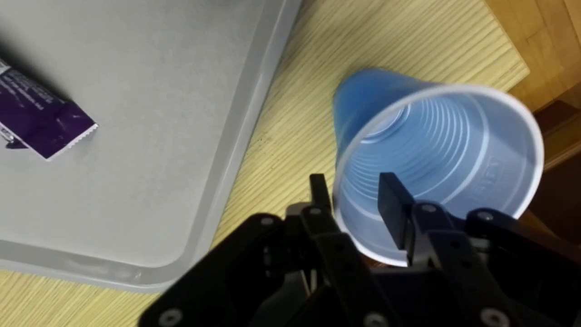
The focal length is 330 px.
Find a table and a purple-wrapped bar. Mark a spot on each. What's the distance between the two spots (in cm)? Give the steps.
Table: at (290, 150), depth: about 27.0 cm
Purple-wrapped bar: at (56, 122), depth: about 22.5 cm
Offset across the image: about 15.9 cm
Depth offset = 27.0 - 22.5 = 4.5 cm
Straight-line distance = sqrt(offset across the image^2 + depth offset^2) = sqrt(15.9^2 + 4.5^2) = 16.5 cm
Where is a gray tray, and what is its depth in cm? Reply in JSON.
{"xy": [150, 150], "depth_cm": 25.8}
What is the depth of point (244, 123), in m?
0.236
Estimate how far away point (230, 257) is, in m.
0.099
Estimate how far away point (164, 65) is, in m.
0.226
